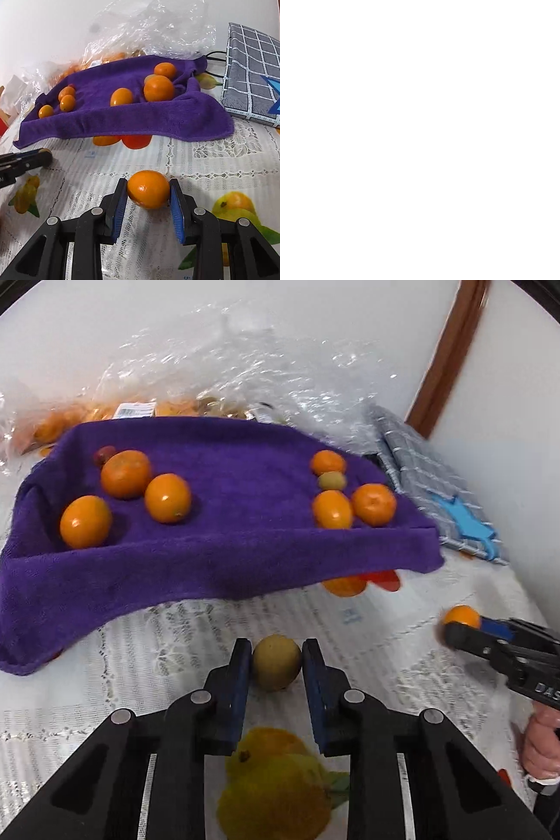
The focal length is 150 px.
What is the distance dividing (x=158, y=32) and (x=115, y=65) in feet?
0.448

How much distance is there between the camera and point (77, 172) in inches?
6.56

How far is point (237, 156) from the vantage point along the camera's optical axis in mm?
126

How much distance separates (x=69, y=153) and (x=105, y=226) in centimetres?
15.4

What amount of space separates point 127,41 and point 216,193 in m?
0.443

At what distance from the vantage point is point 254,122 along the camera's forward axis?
0.146 m

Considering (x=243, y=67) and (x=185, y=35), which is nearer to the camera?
(x=243, y=67)

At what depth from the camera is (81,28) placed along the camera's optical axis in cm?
41.3

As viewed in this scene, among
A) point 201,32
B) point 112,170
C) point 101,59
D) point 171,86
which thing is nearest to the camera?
point 112,170

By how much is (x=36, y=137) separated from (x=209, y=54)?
16.63 inches

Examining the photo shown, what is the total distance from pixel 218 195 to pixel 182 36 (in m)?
0.321

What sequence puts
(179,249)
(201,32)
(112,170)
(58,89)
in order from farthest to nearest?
(58,89) > (201,32) > (112,170) > (179,249)

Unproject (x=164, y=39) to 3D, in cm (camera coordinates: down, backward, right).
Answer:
(-23.6, -29.3, 5.3)

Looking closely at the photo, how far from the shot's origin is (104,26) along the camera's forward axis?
14.38 inches

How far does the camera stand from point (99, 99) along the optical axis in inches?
10.52

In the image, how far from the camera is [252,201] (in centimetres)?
9.2

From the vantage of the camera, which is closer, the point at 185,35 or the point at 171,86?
the point at 171,86

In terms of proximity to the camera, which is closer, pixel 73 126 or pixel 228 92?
pixel 228 92

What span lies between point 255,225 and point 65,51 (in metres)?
0.723

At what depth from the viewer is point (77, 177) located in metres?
0.161

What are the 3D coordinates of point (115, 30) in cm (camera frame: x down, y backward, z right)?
(-34.1, -37.4, -8.2)

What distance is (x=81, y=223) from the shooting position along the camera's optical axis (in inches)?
2.46

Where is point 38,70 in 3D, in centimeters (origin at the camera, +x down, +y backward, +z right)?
(-21.6, -34.8, -31.6)
